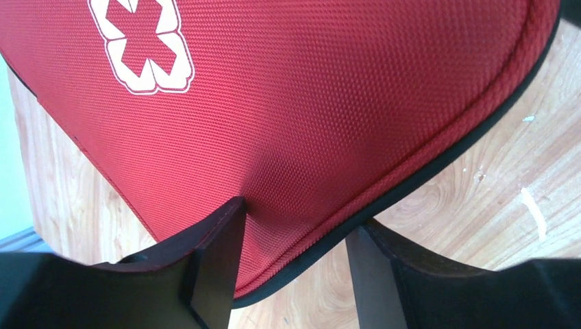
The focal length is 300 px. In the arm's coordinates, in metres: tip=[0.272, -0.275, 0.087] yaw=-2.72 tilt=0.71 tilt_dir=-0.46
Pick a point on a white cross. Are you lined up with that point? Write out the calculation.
White cross: pixel (140, 44)
Going straight down, the gripper lands at: (294, 204)
Error right in the image ~ -0.067 m
Error up in the image ~ 0.074 m
Image right, in the arm's axes = (cos(yaw), sin(yaw)) = (cos(-2.72), sin(-2.72)) = (-0.912, -0.409)
Image up, in the arm's axes = (-sin(yaw), cos(yaw)) = (0.409, -0.912)
Move = error right * image right + error up * image up = -0.067 * (-0.912, -0.409) + 0.074 * (0.409, -0.912) = (0.091, -0.040) m
Goal = tip + move = (0.272, -0.275) + (0.091, -0.040) = (0.363, -0.315) m
Distance to move = sqrt(0.091**2 + (-0.040)**2) = 0.099 m
Lined up (within 0.02 m)? 0.099 >= 0.02, so no
